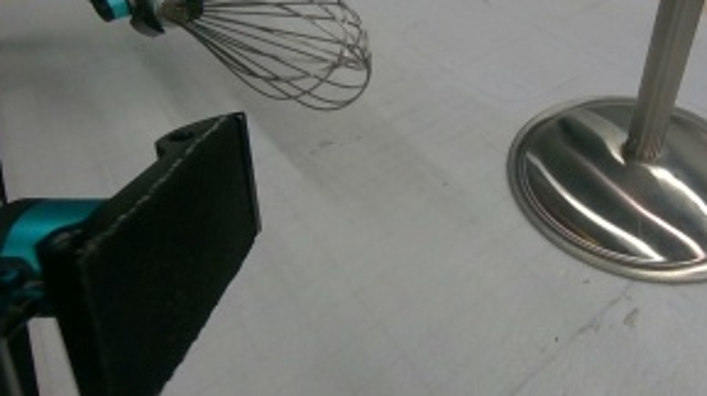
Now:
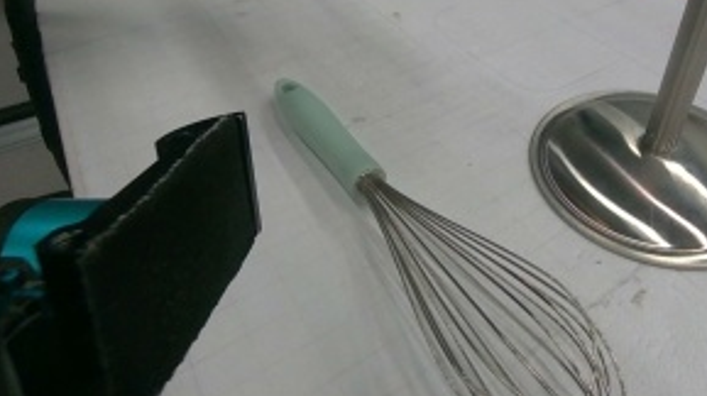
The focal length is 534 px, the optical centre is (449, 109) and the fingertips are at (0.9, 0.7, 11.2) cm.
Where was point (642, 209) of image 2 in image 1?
[629, 220]
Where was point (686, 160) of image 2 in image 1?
[672, 165]
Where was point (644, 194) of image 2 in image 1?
[632, 204]
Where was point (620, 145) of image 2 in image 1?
[602, 153]
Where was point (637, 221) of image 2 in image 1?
[625, 233]
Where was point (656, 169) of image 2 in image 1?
[643, 177]
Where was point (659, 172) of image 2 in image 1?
[645, 179]
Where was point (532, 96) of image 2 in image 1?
[508, 107]
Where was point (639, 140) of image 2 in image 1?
[622, 147]
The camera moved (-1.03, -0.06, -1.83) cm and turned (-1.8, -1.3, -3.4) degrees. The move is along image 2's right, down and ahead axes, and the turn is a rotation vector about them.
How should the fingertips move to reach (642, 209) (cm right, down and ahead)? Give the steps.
Same point in image 1: (629, 220)
Lens distortion: small
With the camera's turn undone = (629, 220) rotated by (1.8, 1.3, 3.4) degrees = (635, 214)
Shift in x = 635 - 642 = -7 px, too small to triangulate
Estimated depth ≈ 28.5 cm
Right of the camera = (x - centre x) · depth / focal length = (642 - 449) · 28.5 / 534 = 10.3 cm
Down from the camera = (y - centre y) · depth / focal length = (209 - 109) · 28.5 / 534 = 5.3 cm
From the fingertips = (right, down, depth) - fingertips = (10.3, 5.3, 28.5) - (0.9, 0.7, 11.2) = (9.4, 4.6, 17.3) cm
Would closing now pinch that exact spot? no
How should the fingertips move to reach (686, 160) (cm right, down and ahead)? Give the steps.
Same point in image 1: (672, 165)
Lens distortion: small
With the camera's turn undone = (672, 165) rotated by (1.8, 1.3, 3.4) degrees = (682, 162)
Shift in x = 682 - 686 = -4 px, too small to triangulate
Estimated depth ≈ 30.9 cm
Right of the camera = (x - centre x) · depth / focal length = (686 - 449) · 30.9 / 534 = 13.7 cm
Down from the camera = (y - centre y) · depth / focal length = (160 - 109) · 30.9 / 534 = 3.0 cm
From the fingertips = (right, down, depth) - fingertips = (13.7, 3.0, 30.9) - (0.9, 0.7, 11.2) = (12.8, 2.3, 19.7) cm
Would closing now pinch that exact spot? no
